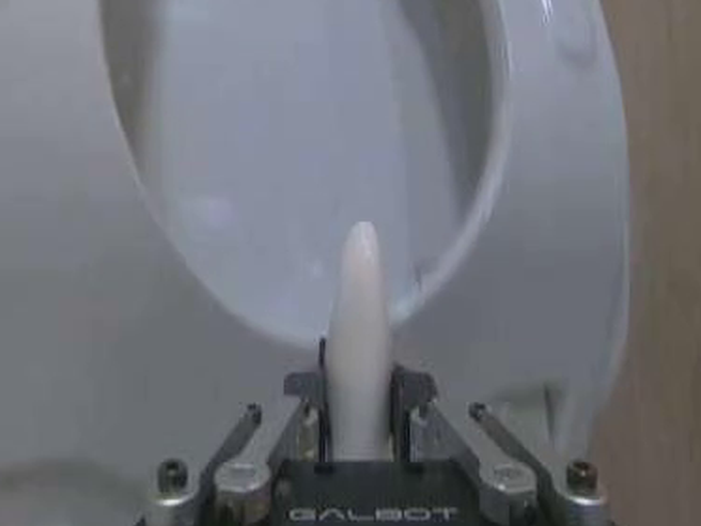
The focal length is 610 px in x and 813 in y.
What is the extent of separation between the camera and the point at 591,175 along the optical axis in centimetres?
32.1

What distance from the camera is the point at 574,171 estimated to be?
31.7cm

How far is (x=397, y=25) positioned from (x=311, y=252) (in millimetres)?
129

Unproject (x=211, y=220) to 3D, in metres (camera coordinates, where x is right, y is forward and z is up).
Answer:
(-0.077, 0.334, 0.018)

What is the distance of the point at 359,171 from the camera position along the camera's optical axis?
1.230 ft

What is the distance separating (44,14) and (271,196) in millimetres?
157

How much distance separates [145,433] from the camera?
0.230m

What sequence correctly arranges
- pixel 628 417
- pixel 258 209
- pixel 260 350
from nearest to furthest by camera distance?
pixel 260 350, pixel 258 209, pixel 628 417

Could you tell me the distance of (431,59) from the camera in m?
0.384

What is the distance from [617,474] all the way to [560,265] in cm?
49.0

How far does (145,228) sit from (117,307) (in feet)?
0.078

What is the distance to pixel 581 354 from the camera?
32.3 centimetres

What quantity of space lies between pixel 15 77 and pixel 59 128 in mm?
19

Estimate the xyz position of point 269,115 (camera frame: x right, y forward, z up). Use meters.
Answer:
(-0.049, 0.357, 0.066)

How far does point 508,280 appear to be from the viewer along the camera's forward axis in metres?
0.298

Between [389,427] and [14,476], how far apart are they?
136 millimetres

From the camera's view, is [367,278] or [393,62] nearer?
[367,278]

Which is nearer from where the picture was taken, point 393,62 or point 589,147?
point 589,147

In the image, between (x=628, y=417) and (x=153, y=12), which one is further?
(x=628, y=417)

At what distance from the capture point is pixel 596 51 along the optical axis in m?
0.340

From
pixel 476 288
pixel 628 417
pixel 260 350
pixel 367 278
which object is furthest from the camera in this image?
pixel 628 417

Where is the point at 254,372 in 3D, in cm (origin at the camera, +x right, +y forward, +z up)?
(-3.9, 24.4, -3.2)

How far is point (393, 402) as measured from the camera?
0.185m
